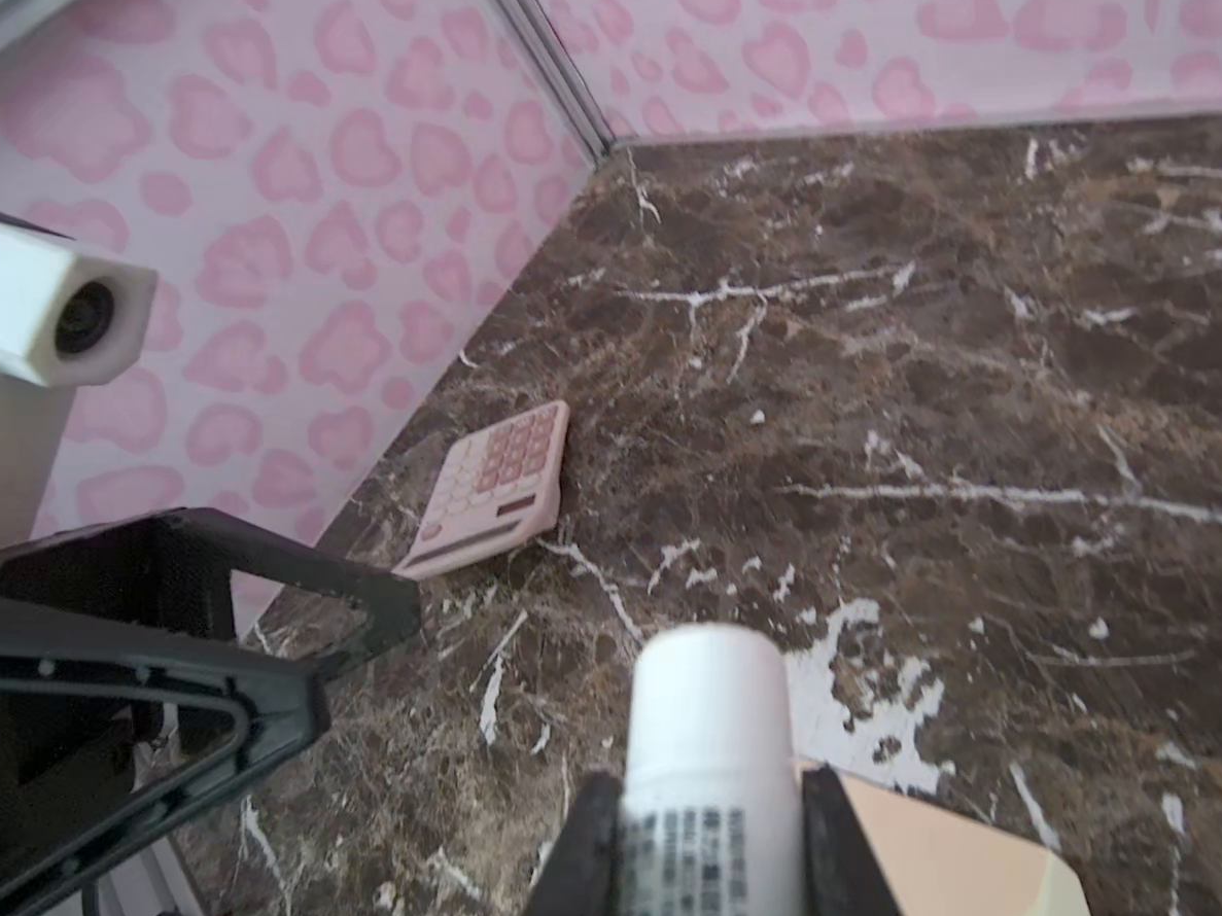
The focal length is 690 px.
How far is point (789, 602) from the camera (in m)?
0.39
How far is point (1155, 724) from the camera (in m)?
0.29
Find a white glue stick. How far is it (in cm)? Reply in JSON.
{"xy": [711, 913], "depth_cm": 7.3}
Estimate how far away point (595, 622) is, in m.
0.44
